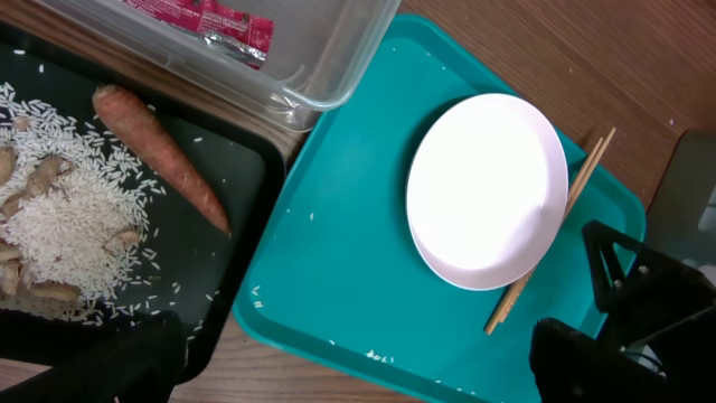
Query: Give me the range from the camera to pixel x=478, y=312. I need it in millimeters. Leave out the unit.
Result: 382
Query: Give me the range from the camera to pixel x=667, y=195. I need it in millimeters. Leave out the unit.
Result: 440
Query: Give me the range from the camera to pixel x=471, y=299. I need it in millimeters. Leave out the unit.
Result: 377
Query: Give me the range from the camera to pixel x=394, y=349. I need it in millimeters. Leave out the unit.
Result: 354
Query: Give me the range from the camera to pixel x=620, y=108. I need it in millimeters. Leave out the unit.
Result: 412
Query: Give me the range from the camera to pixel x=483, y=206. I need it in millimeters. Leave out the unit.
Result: 364
